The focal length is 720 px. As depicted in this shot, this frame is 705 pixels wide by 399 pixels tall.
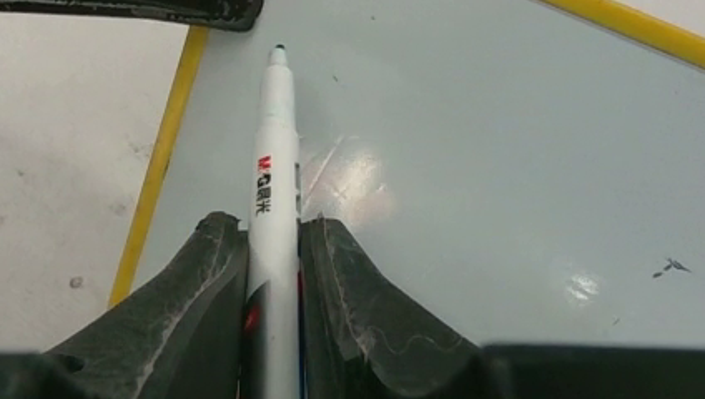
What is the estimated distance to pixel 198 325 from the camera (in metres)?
0.085

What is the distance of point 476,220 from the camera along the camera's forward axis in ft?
0.630

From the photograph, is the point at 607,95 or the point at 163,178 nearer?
the point at 607,95

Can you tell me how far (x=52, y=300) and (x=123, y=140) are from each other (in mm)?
101

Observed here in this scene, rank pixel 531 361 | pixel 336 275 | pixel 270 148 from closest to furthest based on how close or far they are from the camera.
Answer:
pixel 531 361
pixel 336 275
pixel 270 148

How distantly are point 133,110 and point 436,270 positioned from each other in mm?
281

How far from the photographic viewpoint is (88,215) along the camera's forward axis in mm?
388

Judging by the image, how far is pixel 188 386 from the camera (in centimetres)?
6.3

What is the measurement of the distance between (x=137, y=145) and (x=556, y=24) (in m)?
0.297

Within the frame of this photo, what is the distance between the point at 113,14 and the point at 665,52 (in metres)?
0.131

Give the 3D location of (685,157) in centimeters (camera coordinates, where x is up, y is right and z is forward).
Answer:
(1.0, 7.6, 17.1)

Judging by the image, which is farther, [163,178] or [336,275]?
[163,178]

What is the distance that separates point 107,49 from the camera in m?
0.442

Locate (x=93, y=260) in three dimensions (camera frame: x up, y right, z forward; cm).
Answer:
(-3.2, -13.8, 37.6)

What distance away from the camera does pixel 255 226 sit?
0.444ft

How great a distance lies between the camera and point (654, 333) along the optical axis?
18.7 cm

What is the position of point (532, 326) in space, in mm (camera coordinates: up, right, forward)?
(-33, 46, 196)

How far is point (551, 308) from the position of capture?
0.632 feet

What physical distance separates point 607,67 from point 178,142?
120 millimetres

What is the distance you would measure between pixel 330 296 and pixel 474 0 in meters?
0.103

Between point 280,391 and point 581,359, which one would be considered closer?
point 581,359

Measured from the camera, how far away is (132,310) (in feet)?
0.297

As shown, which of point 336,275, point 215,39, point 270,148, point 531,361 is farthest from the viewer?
point 215,39
